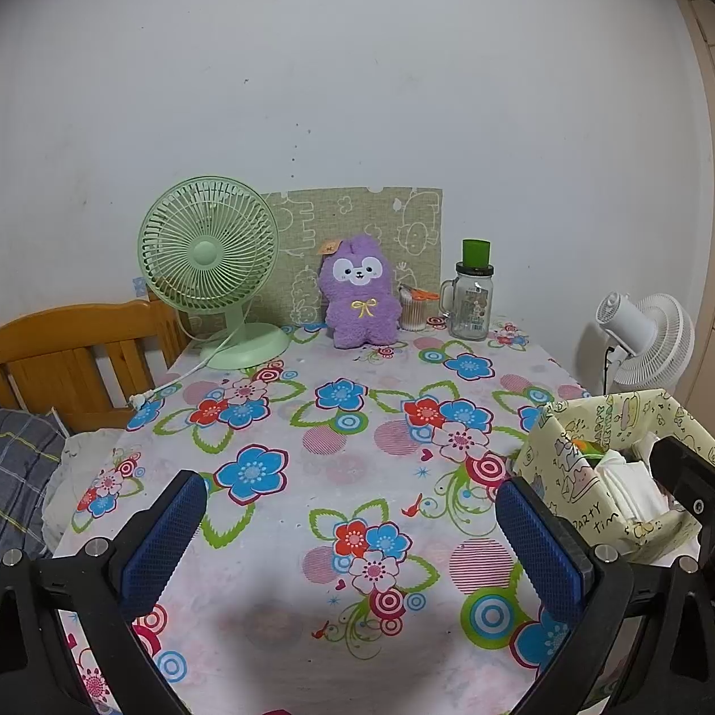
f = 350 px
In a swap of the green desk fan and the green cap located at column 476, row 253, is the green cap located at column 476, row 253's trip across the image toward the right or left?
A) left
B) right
A) left
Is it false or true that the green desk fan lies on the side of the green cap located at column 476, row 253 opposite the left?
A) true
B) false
B) false
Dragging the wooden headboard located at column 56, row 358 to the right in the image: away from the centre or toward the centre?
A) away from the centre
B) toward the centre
B) toward the centre
